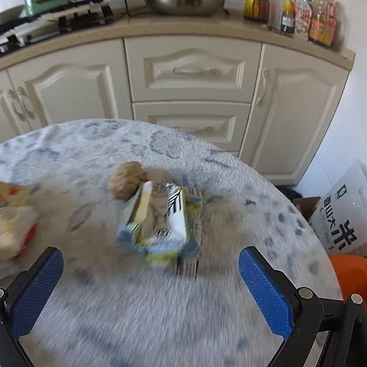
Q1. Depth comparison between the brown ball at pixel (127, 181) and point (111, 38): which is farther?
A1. Point (111, 38) is further away.

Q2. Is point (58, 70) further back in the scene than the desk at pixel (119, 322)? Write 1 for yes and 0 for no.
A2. 1

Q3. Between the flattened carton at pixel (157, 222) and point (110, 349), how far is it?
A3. About 10 centimeters, straight-line.

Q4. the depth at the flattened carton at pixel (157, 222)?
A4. I'd estimate 15 centimeters.

